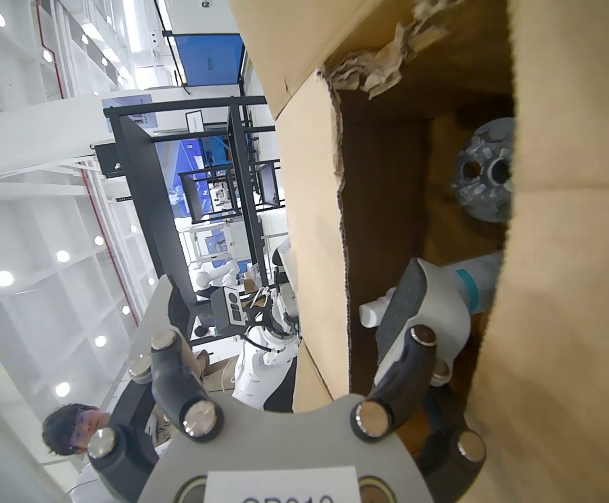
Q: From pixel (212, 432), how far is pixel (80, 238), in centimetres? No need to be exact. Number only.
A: 547
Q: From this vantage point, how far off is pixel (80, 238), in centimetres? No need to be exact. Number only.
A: 395
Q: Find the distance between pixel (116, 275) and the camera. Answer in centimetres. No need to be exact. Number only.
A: 462
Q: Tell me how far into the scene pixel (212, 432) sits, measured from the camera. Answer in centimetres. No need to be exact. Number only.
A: 6
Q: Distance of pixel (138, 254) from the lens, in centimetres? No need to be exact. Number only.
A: 501
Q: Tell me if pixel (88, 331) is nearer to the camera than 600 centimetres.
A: Yes
